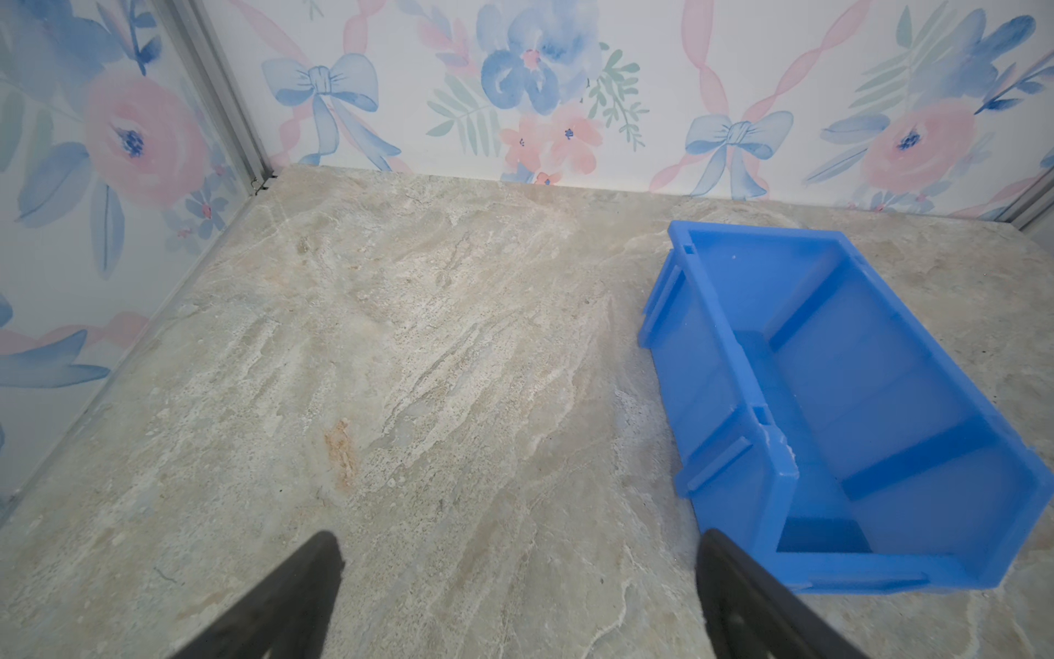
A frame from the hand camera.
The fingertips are one hundred seventy-four millimetres off the tabletop.
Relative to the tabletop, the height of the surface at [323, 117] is fifty-four millimetres.
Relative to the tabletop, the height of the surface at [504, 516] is zero millimetres.
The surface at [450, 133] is forty-five millimetres above the tabletop.
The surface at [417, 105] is seventy-five millimetres above the tabletop.
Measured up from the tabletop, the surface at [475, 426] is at zero millimetres.
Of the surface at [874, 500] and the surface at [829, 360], the surface at [874, 500] is lower.
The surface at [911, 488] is forty-nine millimetres above the tabletop.
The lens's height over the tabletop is two hundred seventy-nine millimetres.
